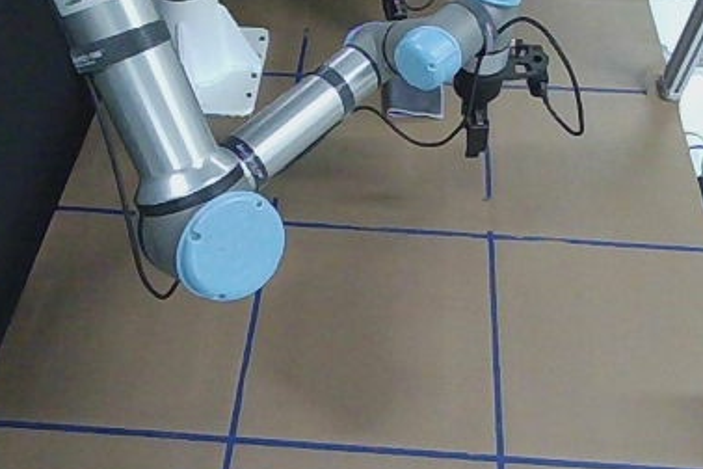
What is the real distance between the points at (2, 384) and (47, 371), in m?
0.067
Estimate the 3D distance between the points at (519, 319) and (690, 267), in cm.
32.7
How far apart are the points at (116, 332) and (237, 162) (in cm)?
54.9
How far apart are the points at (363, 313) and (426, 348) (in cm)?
12.2
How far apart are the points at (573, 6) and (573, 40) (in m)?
0.119
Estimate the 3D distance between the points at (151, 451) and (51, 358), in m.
0.240
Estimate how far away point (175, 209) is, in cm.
67.2
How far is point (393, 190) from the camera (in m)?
1.300
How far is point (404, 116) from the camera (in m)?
1.407
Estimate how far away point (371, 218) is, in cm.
126.2
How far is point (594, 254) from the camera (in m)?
1.217
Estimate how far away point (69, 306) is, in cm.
115.1
